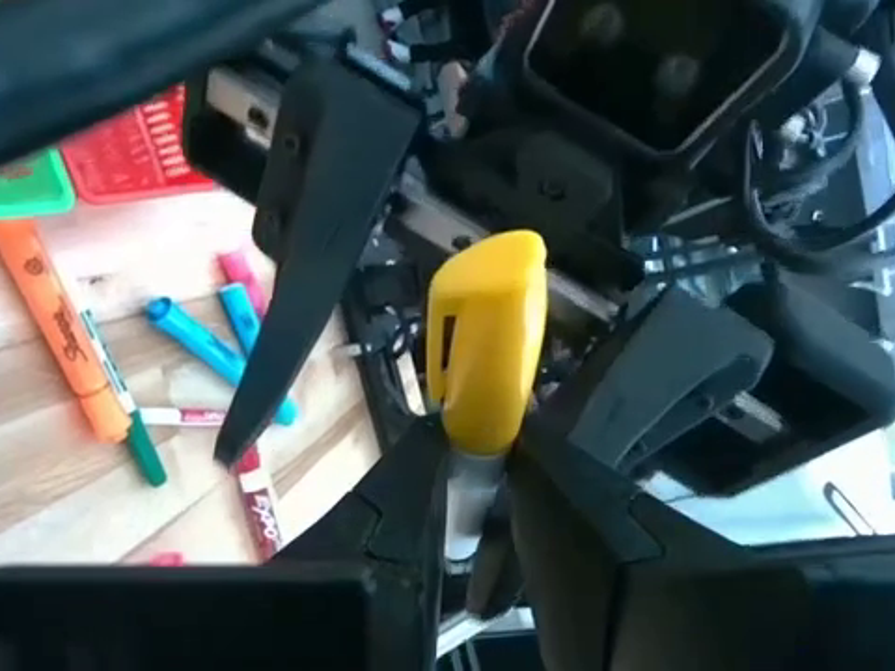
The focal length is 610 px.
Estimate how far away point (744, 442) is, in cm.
15.9
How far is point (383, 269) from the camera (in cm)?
65.1
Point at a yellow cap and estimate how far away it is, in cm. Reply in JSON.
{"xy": [487, 345], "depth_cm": 8.7}
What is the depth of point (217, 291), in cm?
44.3
